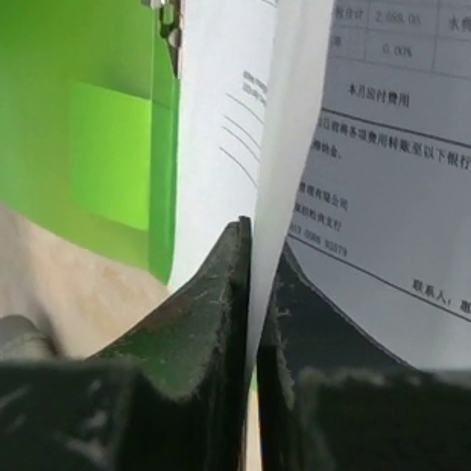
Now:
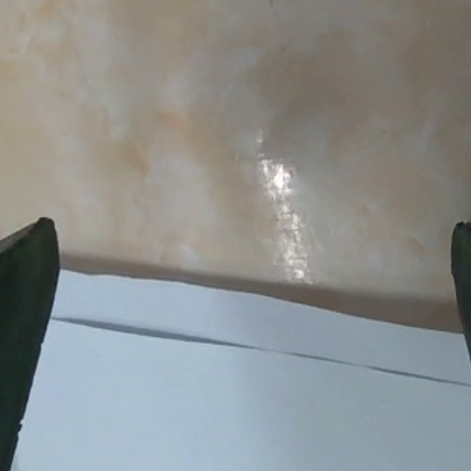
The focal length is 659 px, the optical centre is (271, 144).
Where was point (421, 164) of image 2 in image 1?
out of view
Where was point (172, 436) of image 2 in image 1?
out of view
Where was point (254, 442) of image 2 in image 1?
out of view
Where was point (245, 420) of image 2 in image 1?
out of view
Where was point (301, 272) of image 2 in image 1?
out of view
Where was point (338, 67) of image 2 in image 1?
out of view
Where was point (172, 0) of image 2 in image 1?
out of view
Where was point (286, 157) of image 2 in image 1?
out of view
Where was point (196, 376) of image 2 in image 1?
out of view
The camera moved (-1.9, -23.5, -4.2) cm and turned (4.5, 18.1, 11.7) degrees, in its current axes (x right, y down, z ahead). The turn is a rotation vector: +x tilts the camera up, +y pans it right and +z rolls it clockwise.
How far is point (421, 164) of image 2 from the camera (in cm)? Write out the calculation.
Match in image 1: out of view, so can't triangulate
Depth by eye ~ 15.2 cm
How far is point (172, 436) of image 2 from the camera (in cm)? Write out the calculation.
Match in image 1: out of view, so can't triangulate
Depth by eye ~ 21.7 cm
